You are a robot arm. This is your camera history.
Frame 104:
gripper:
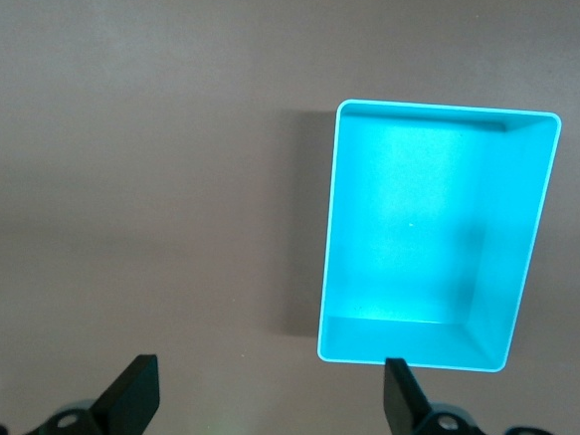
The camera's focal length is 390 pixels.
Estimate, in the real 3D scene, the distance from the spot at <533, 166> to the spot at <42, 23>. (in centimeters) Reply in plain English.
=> The estimated distance from the spot at <42, 23> to the spot at <533, 166> is 63.0 cm.
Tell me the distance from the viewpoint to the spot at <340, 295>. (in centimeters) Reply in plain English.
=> The spot at <340, 295> is at a depth of 57.1 cm.
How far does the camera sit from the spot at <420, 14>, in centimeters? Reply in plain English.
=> The distance from the camera to the spot at <420, 14> is 47.7 cm.
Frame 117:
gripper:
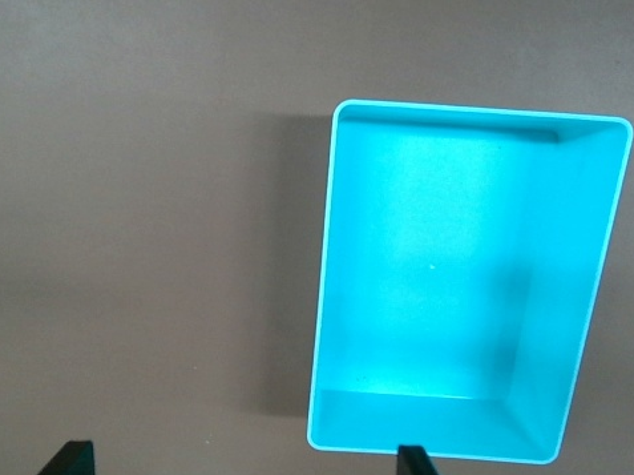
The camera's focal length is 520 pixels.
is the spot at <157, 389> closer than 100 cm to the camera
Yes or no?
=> yes
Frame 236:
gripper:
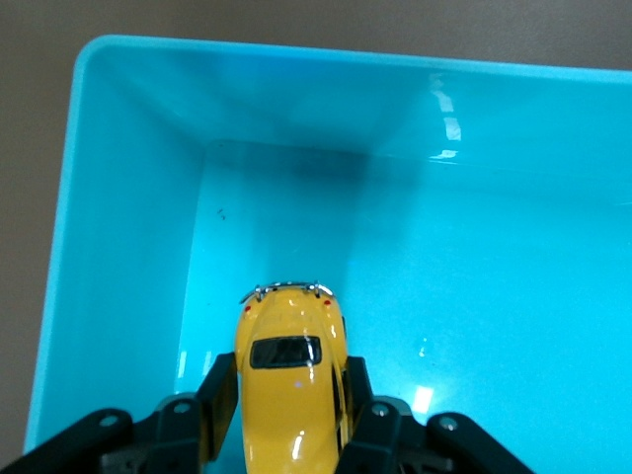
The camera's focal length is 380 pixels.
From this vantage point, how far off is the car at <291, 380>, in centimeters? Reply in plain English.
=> The camera depth at the car at <291, 380> is 13.8 cm.
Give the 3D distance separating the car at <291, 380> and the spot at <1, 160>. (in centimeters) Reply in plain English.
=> The distance from the car at <291, 380> to the spot at <1, 160> is 26.3 cm.
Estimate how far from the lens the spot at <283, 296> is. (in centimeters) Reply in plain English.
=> The spot at <283, 296> has a depth from the camera of 15.7 cm.
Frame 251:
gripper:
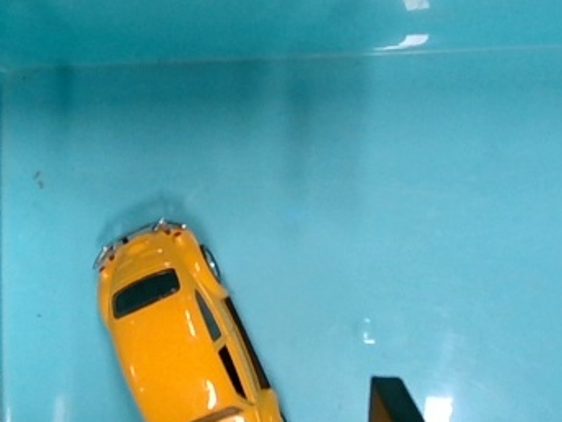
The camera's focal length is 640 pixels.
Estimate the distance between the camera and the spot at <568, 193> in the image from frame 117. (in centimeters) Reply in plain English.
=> In camera coordinates, the spot at <568, 193> in the image from frame 117 has a depth of 49.4 cm.
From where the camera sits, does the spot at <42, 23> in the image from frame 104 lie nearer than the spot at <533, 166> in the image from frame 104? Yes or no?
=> no
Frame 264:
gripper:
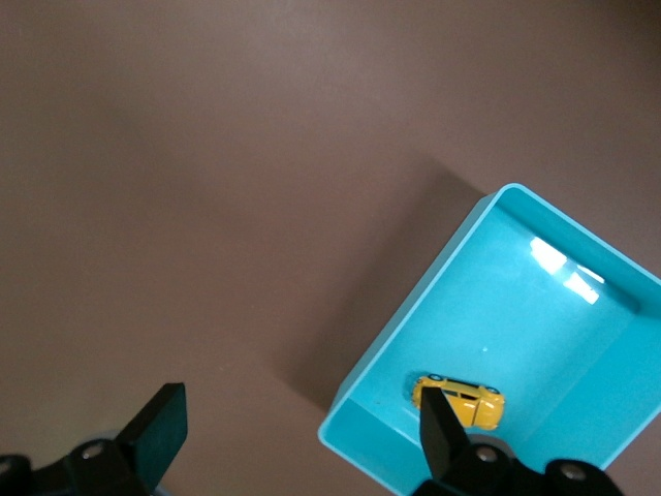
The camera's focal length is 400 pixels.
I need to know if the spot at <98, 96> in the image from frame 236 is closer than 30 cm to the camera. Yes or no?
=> yes
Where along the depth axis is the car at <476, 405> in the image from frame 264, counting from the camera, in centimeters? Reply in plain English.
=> The car at <476, 405> in the image from frame 264 has a depth from the camera of 45.6 cm.
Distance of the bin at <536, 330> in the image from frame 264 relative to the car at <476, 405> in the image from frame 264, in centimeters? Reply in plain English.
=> The real-world distance between the car at <476, 405> in the image from frame 264 and the bin at <536, 330> in the image from frame 264 is approximately 11.3 cm.
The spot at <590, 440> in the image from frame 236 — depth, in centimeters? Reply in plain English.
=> The range from the camera to the spot at <590, 440> in the image from frame 236 is 21.3 cm.
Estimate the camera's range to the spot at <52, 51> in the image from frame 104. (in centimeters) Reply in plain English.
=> The camera depth at the spot at <52, 51> in the image from frame 104 is 51.4 cm.
